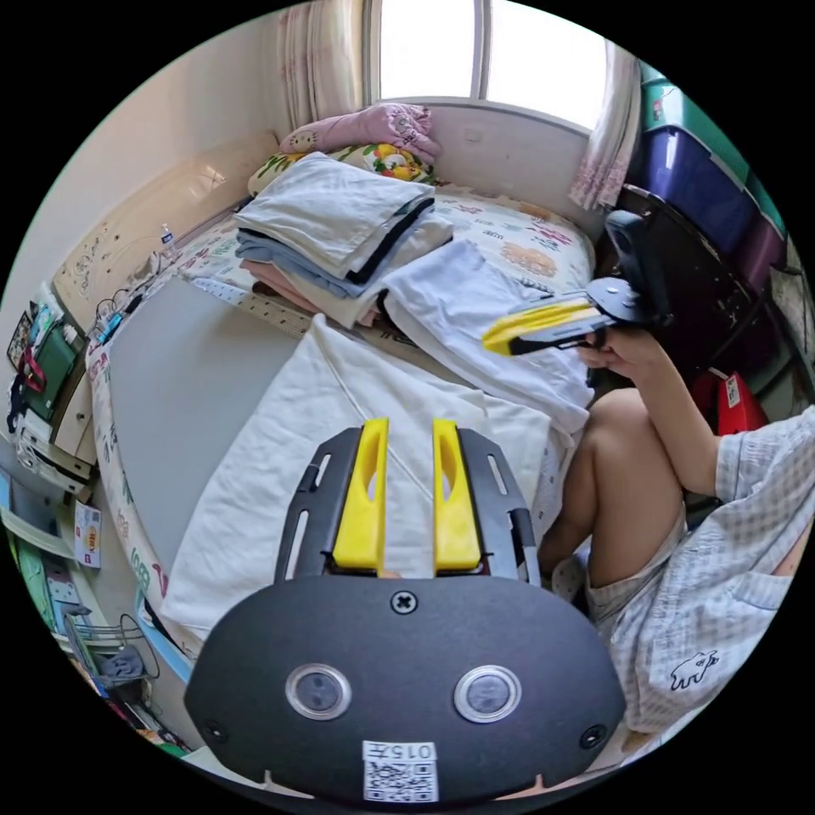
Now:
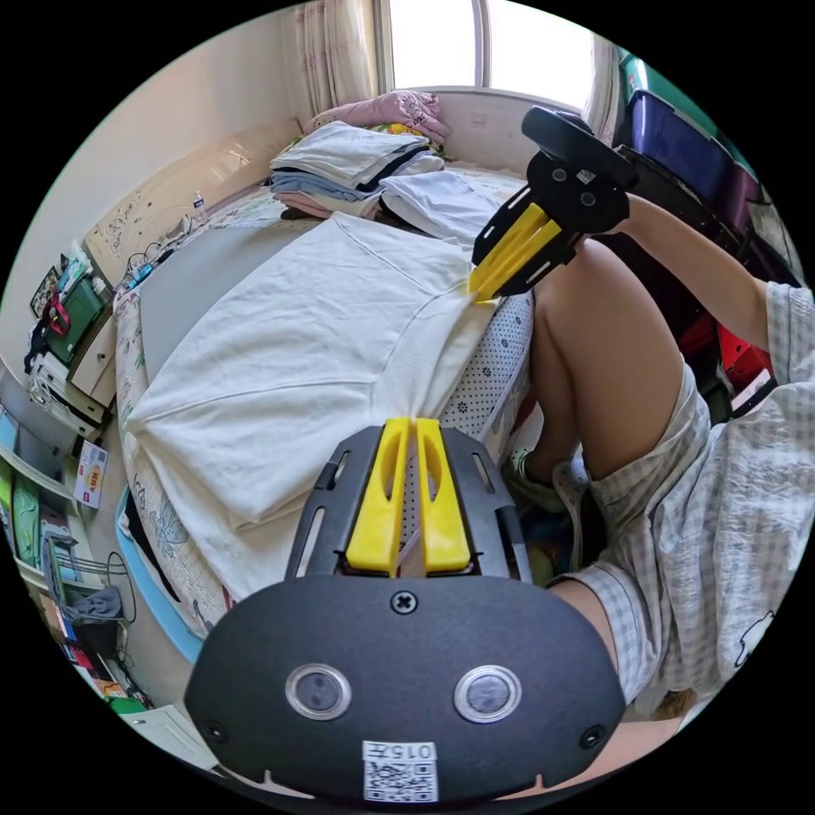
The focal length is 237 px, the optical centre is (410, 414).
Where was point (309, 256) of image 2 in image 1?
[301, 429]
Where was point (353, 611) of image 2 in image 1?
on the gripper
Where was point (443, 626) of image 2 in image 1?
on the gripper
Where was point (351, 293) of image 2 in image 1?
hidden
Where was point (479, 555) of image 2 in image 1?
on the gripper
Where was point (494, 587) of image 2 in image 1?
on the gripper
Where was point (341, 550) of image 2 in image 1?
on the gripper
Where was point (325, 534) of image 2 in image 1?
on the gripper
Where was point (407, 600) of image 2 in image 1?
on the gripper
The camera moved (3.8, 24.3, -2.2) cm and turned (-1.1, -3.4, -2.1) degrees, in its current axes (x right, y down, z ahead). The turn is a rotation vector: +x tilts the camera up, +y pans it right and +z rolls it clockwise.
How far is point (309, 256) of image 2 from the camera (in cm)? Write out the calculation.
Same point in image 1: (301, 429)
Lens distortion: too large to triangulate
Depth: about 29.0 cm
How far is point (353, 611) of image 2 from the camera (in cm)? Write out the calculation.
Same point in image 1: it moves with the camera, so can't triangulate
Depth: about 4.2 cm
